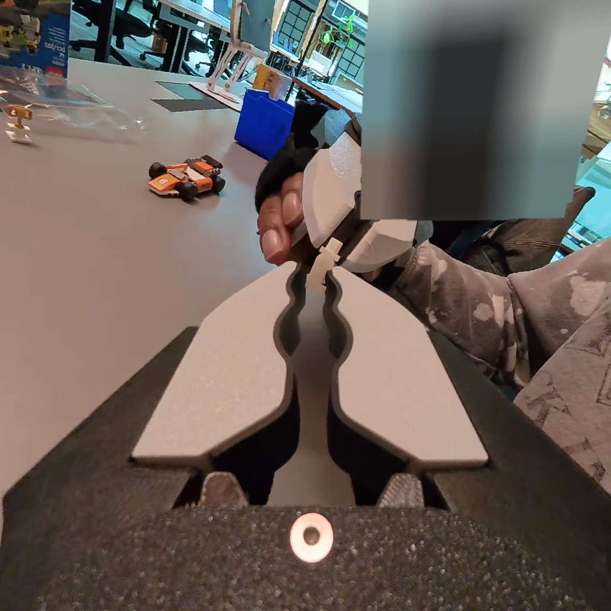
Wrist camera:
The grey table near x=58, y=307 is how far from the camera? Use inches. A rough figure will do. Leave out the unit.
=> 9
For this image, determine the depth of the orange race car near x=187, y=178. Use inches. A rough figure will do. Leave out the unit.
=> 17
What's the z-distance of the white plate near x=20, y=138 from the camera? Use inches. A rough figure will do. Leave out the unit.
=> 14
